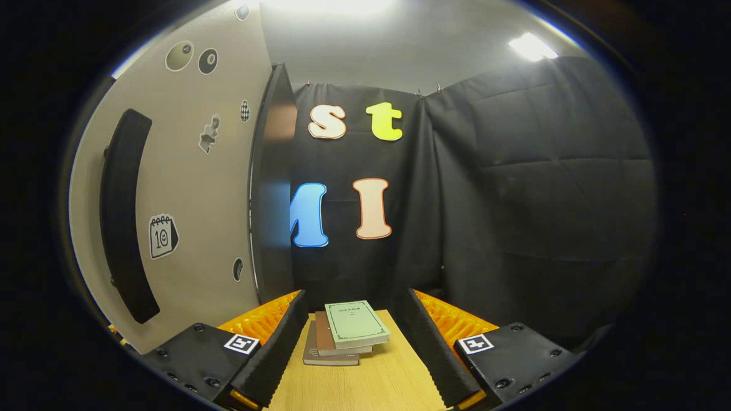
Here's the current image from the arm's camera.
(1) Are the camera and the spot at pixel (x=311, y=119) less than 100 cm apart?
Solution: yes
(2) From where this photo was taken, how far away is the spot at pixel (x=306, y=101)? A rough figure will do. Tell me briefly.
Solution: 77 cm, roughly.
(3) Is it more than 37 cm from the camera to the spot at pixel (x=426, y=206)?
Solution: yes
(4) Estimate depth: the spot at pixel (x=346, y=292). A rough figure will do. Answer in a sentence.
Solution: Its depth is about 77 cm.
(5) I'm trying to figure out if the spot at pixel (x=437, y=229) or the spot at pixel (x=255, y=325) is closer to the camera. Which? Answer in a sentence.
Solution: The spot at pixel (x=255, y=325) is nearer the lens.
(6) i need the depth for the spot at pixel (x=421, y=275)
A rough figure will do. Tell me briefly.
Solution: 78 cm.
